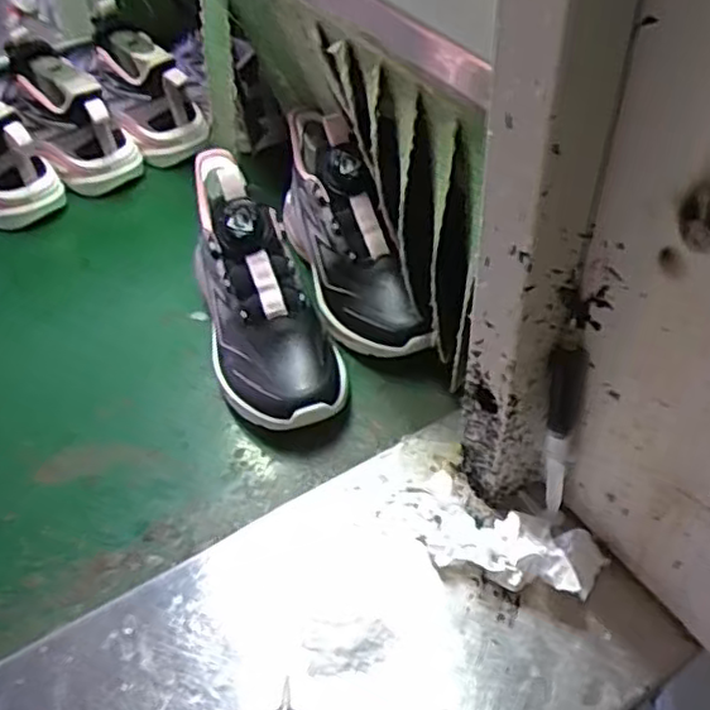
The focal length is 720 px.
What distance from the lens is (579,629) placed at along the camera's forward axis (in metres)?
0.426

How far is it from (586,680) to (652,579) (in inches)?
2.97

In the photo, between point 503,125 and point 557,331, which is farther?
point 557,331

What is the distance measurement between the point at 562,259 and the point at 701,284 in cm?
6.9

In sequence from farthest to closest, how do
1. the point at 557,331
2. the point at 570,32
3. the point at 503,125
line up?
the point at 557,331 → the point at 503,125 → the point at 570,32

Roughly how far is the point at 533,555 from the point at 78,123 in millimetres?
623

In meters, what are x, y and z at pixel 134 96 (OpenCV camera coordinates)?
(-0.231, -0.272, 0.818)

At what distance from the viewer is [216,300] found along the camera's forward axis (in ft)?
2.022

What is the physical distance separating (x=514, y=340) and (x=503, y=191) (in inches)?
3.31

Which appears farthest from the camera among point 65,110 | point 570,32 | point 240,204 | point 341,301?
point 65,110

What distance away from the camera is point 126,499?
0.538 m

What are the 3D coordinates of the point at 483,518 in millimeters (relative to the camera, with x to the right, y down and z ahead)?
(88, 113, 487)

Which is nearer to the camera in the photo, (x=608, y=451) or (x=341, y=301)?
(x=608, y=451)

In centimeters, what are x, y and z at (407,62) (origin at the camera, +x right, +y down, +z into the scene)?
(3.2, -17.4, 44.7)

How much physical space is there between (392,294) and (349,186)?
9.5 centimetres

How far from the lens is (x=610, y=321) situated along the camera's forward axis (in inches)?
14.60

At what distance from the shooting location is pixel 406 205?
519mm

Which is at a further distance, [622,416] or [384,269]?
[384,269]

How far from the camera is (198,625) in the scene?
447 mm

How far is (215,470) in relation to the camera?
55.4cm

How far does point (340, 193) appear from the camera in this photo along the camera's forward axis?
2.037ft

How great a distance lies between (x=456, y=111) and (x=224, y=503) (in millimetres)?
315

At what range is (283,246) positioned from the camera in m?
0.596
